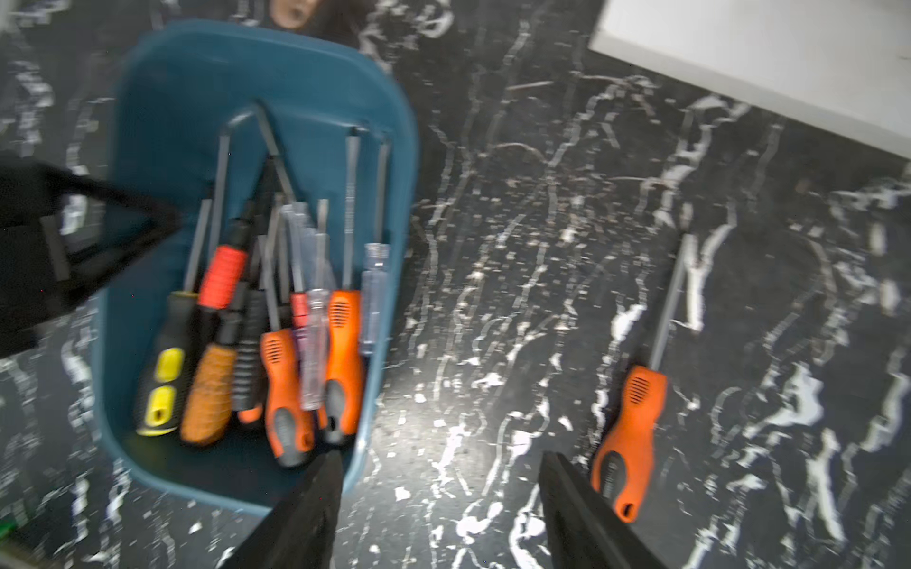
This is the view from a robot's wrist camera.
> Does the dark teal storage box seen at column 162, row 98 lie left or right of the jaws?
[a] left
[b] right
a
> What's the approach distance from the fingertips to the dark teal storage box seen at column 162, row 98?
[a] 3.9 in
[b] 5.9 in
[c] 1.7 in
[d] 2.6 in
b
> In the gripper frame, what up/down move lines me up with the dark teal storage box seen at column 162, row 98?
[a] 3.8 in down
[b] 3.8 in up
b
